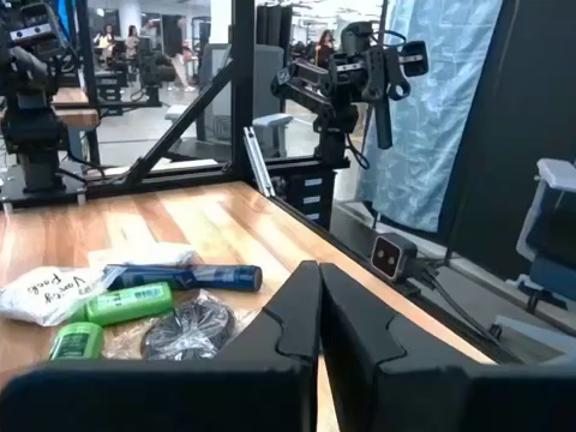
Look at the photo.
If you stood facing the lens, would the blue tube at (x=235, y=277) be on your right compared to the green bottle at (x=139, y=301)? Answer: no
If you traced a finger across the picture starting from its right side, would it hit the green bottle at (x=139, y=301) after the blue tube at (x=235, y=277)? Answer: yes
